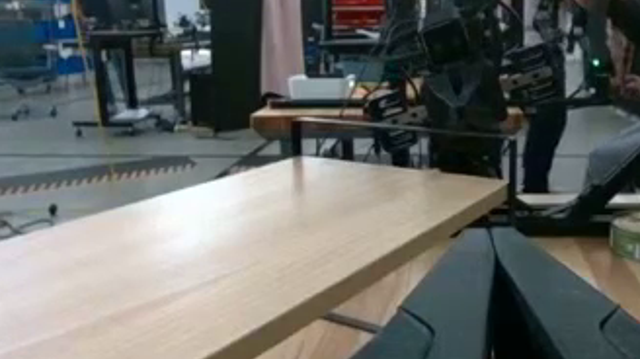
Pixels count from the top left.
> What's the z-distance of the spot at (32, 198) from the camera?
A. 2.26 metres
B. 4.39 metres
B
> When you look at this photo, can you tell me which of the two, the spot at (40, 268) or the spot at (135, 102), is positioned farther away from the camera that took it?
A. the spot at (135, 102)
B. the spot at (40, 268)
A
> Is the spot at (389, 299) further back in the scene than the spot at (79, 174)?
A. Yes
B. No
B
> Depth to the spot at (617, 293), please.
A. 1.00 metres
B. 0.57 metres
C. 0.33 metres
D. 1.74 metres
B
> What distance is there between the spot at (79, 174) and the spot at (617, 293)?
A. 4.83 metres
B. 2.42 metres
A
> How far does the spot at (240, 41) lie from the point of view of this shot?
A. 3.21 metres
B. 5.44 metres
B
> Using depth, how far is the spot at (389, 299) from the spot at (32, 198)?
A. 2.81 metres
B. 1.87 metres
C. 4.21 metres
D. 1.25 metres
C
